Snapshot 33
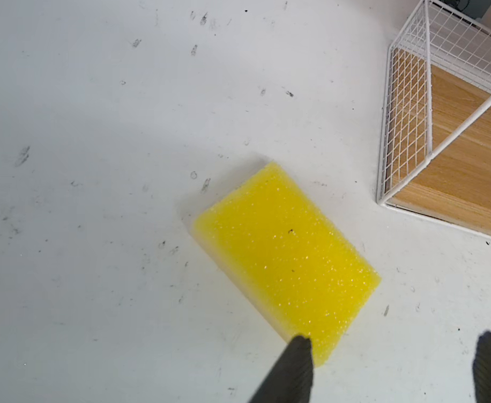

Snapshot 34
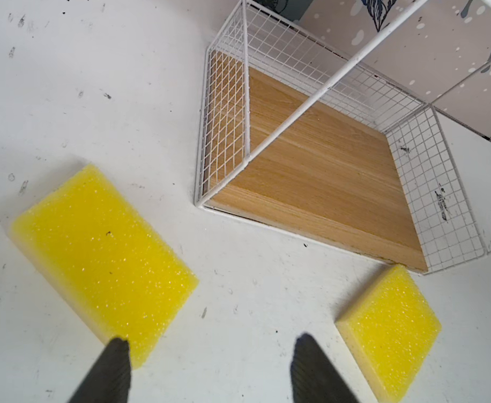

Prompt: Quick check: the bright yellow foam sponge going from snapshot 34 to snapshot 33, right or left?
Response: right

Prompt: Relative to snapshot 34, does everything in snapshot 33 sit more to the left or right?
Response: right

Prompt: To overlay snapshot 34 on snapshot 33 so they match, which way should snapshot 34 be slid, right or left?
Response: right

